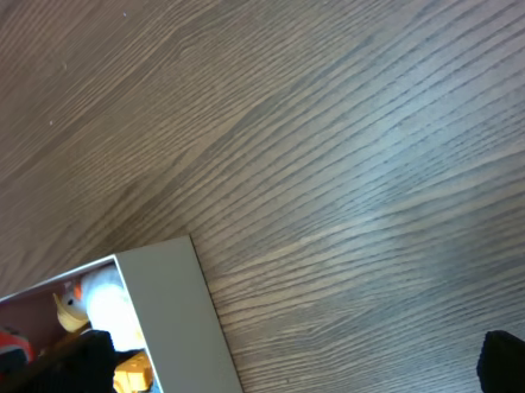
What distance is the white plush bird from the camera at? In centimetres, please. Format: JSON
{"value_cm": 33.2}

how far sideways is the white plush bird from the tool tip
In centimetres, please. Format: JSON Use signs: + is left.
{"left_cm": 17.1}

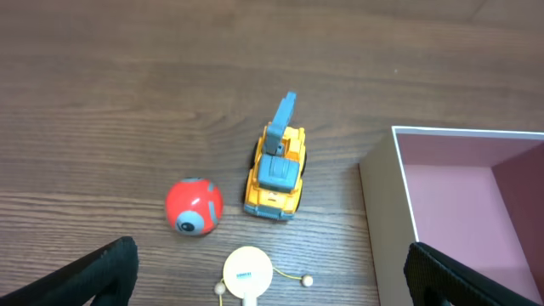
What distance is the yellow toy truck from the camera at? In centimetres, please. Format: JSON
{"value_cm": 27.1}

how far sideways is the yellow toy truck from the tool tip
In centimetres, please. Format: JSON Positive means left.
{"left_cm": -0.5}

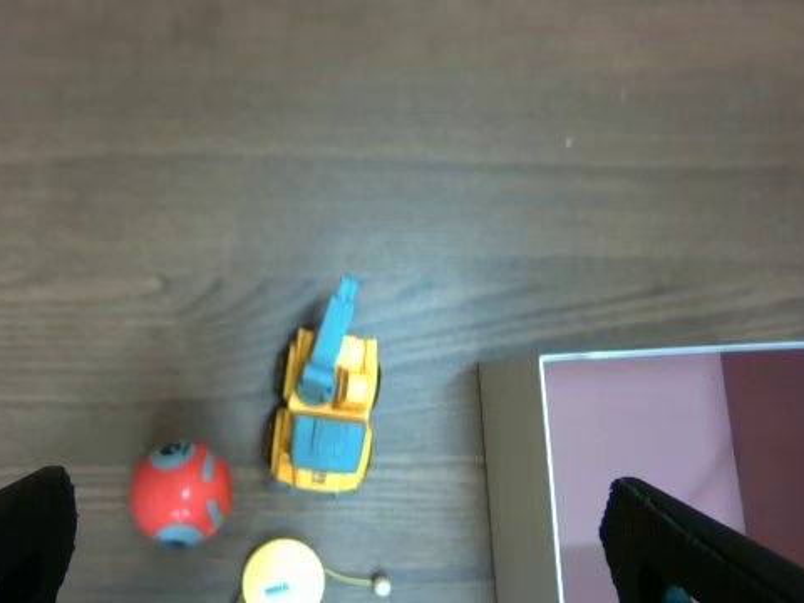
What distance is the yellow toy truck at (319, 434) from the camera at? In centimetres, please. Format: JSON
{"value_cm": 29.3}

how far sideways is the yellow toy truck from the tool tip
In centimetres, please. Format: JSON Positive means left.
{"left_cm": 1.2}

